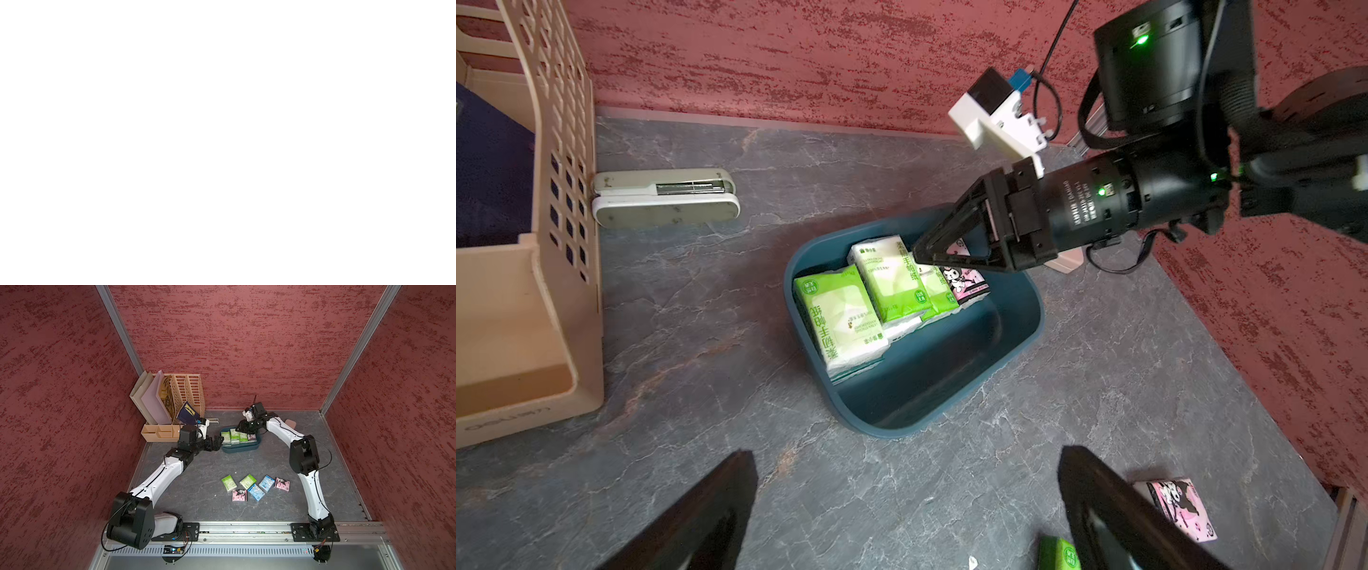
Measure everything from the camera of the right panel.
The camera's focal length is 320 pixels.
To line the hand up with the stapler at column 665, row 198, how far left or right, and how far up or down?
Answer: Left by 207 millimetres, then up by 25 millimetres.
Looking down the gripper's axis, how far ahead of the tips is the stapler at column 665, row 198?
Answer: 213 millimetres.
